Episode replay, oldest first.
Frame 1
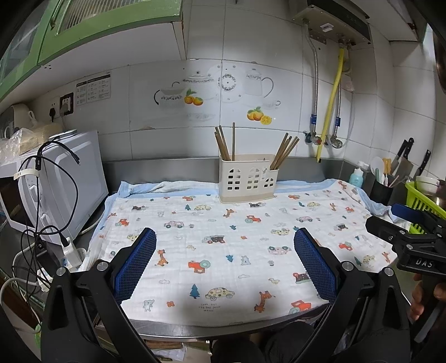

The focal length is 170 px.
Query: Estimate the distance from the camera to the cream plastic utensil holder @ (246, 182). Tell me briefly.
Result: Estimated at 52.9 cm.
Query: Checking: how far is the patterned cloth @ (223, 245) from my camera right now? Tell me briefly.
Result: Around 37.8 cm.
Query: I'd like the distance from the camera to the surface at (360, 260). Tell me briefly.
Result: Somewhere near 29.3 cm.
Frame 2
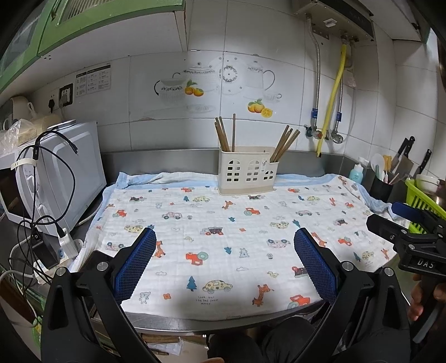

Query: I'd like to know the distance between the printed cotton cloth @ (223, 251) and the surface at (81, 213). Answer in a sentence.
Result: The distance is about 41.0 cm.
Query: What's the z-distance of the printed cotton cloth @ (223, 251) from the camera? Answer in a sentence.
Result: I'd say 34.0 cm.
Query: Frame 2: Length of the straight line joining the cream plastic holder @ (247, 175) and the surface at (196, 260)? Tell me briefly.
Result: About 30.3 cm apart.
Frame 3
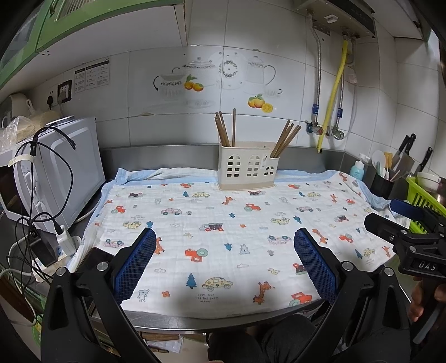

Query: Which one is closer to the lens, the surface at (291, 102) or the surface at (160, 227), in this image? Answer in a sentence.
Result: The surface at (160, 227) is closer to the camera.
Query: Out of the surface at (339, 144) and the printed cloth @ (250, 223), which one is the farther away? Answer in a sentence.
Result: The surface at (339, 144), it's more distant.
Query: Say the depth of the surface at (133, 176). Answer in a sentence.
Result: It's 54.5 cm away.
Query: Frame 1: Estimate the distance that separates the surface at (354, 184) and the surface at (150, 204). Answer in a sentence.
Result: It's about 81.5 cm.
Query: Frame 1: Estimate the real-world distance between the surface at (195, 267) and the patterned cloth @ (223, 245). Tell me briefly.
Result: Around 8.9 cm, point to point.
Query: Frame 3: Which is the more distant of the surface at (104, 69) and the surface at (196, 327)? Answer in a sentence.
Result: My answer is the surface at (104, 69).
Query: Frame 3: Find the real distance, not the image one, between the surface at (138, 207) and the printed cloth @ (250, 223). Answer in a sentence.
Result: My estimate is 30.4 cm.
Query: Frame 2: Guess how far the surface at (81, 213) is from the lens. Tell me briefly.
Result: Maybe 35.9 cm.
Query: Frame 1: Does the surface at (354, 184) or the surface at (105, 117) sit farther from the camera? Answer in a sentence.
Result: The surface at (354, 184) is the more distant one.
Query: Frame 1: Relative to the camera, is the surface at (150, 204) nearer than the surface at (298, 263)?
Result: Nope.
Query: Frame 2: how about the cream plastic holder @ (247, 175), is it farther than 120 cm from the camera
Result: Nope.
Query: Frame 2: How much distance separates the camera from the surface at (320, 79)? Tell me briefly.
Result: About 55.1 cm.
